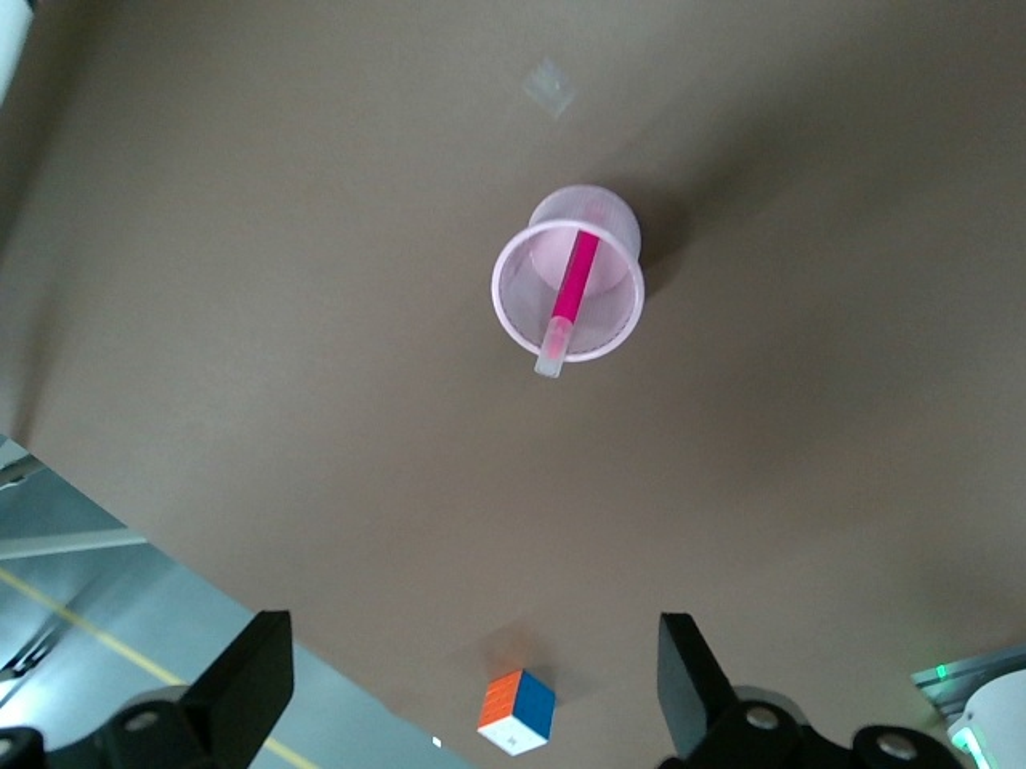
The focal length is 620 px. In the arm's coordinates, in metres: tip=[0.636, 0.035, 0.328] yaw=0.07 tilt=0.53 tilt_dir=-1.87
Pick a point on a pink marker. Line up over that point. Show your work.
Pink marker: pixel (579, 268)
Going straight down, the gripper lands at: (589, 249)
Offset right in the image ≈ -0.005 m
Offset up in the image ≈ -0.009 m
Image right, in the arm's axes = (cos(yaw), sin(yaw)) = (cos(0.07), sin(0.07)) = (0.998, 0.070)
Image up, in the arm's axes = (-sin(yaw), cos(yaw)) = (-0.070, 0.998)
Move = offset right × image right + offset up × image up = -0.005 × (0.998, 0.070) + (-0.009) × (-0.070, 0.998) = (-0.004, -0.009) m
Goal = tip + move = (0.636, 0.035) + (-0.004, -0.009) = (0.632, 0.026) m
Length of the move = √((-0.004)² + (-0.009)²) = 0.010 m
Lined up already (within 0.02 m)? 0.010 < 0.02, so yes
